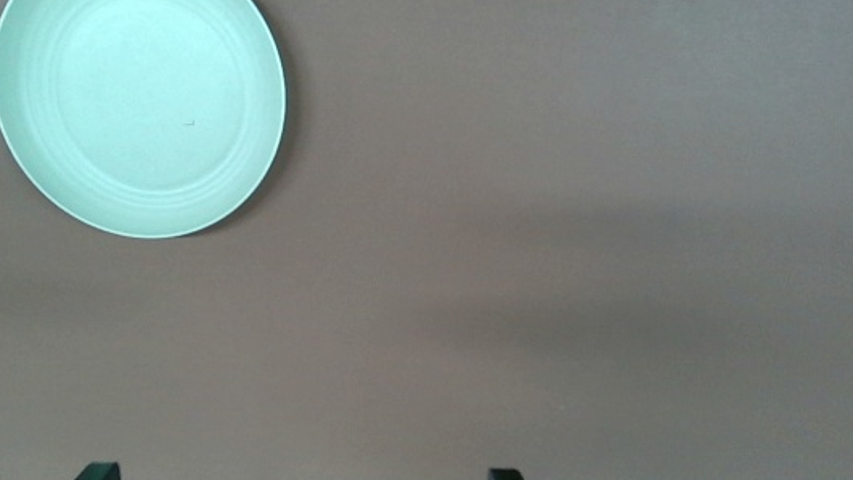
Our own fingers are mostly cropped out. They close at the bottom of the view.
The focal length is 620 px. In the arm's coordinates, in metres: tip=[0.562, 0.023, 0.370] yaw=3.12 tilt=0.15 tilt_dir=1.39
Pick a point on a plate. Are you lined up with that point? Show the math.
Plate: pixel (138, 82)
Going straight down, the gripper lands at: (343, 211)
Error right in the picture ≈ -0.160 m
Error up in the picture ≈ 0.105 m
Picture right, in the arm's axes = (cos(yaw), sin(yaw)) = (cos(3.12), sin(3.12)) = (-1.000, 0.022)
Picture up, in the arm's axes = (-sin(yaw), cos(yaw)) = (-0.022, -1.000)
Move = error right × picture right + error up × picture up = -0.160 × (-1.000, 0.022) + 0.105 × (-0.022, -1.000) = (0.158, -0.109) m
Goal = tip + move = (0.562, 0.023) + (0.158, -0.109) = (0.720, -0.086) m
Distance to move = √(0.158² + (-0.109)²) = 0.192 m
Lined up (within 0.02 m)? 0.192 ≥ 0.02, so no
